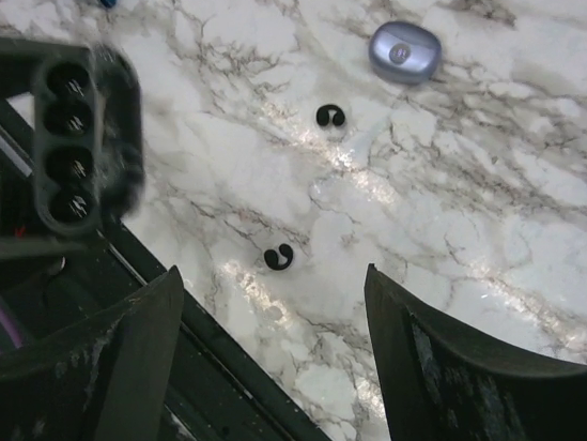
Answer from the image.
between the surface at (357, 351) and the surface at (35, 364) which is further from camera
the surface at (357, 351)
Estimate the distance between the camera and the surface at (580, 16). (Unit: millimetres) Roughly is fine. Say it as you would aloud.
three hundred fifty-six millimetres
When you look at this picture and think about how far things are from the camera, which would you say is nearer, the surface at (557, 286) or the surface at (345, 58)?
the surface at (557, 286)
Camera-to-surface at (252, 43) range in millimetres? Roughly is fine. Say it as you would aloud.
four hundred twenty-two millimetres
